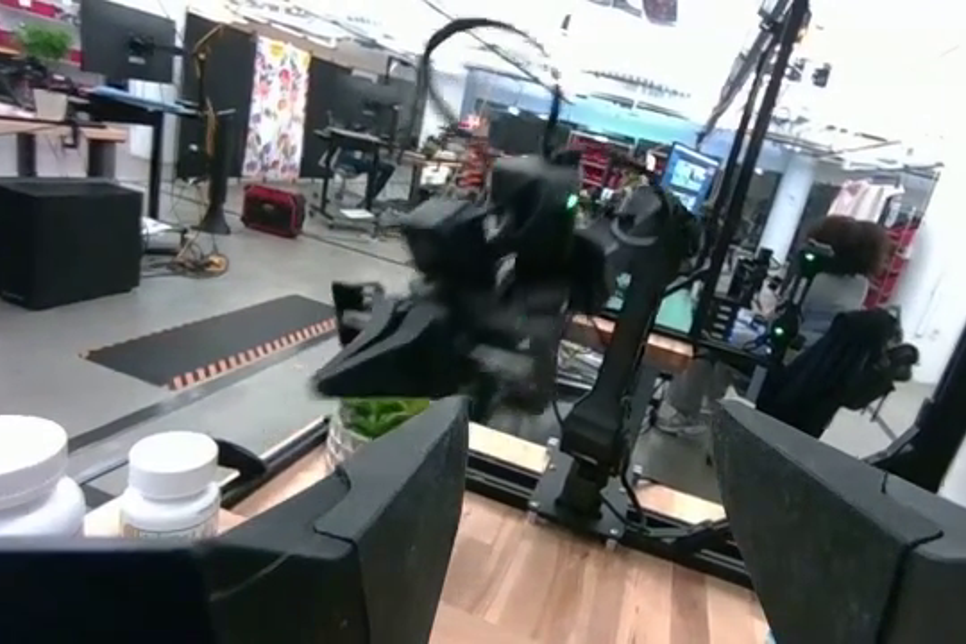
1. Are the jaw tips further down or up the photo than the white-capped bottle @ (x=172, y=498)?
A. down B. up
B. up
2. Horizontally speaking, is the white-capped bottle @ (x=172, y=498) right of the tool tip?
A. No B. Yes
A. No
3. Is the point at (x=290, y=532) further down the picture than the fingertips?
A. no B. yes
B. yes
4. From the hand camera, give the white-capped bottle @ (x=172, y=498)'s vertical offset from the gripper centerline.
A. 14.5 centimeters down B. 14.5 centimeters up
A. 14.5 centimeters down
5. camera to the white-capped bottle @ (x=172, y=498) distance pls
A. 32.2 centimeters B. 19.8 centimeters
A. 32.2 centimeters
